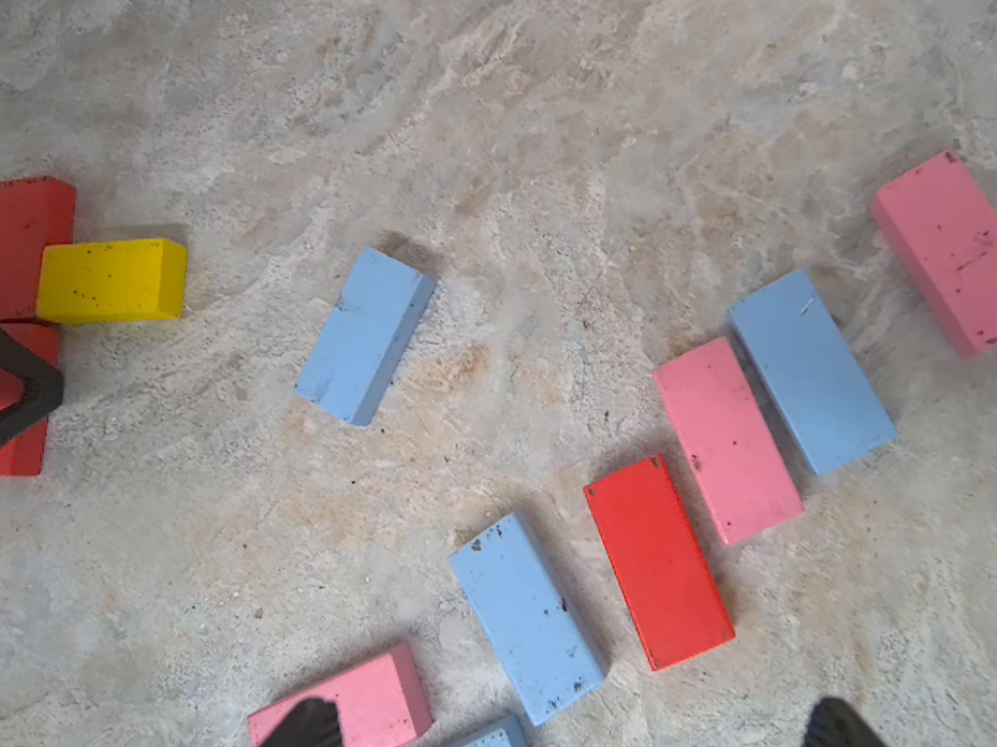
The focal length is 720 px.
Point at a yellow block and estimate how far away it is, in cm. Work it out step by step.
Pixel: (104, 281)
Edges: (38, 285), (185, 278)
Size in pixels = √((185 - 38)² + (285 - 278)²) = 147 px
Physical size ≈ 6.6 cm
Depth = focal length · physical size / size in pixels = 720 · 6.6 / 147 = 32.3 cm
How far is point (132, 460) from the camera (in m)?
0.307
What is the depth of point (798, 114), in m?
0.271
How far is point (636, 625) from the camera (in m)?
0.240
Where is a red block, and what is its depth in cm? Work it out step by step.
Pixel: (647, 536)
Edges: (617, 579), (699, 546)
Size in pixels = √((699 - 617)² + (579 - 546)²) = 88 px
Physical size ≈ 2.9 cm
Depth = focal length · physical size / size in pixels = 720 · 2.9 / 88 = 23.7 cm
